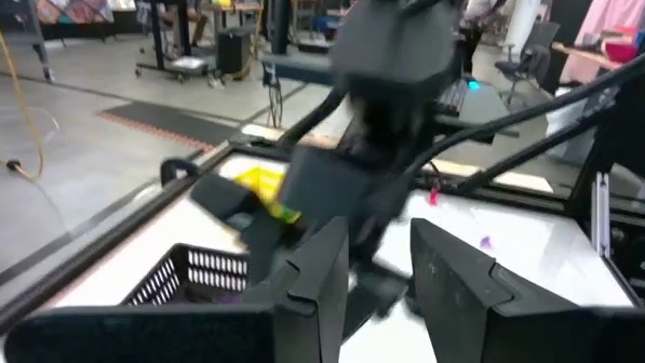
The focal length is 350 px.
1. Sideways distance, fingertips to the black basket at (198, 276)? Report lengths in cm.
left by 19.5 centimetres
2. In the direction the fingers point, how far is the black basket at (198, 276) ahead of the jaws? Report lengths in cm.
about 25.9 centimetres
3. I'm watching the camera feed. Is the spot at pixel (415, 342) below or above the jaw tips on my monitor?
below
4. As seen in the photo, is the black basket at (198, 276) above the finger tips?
no
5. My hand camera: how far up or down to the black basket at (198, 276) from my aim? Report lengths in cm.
down by 20.9 centimetres
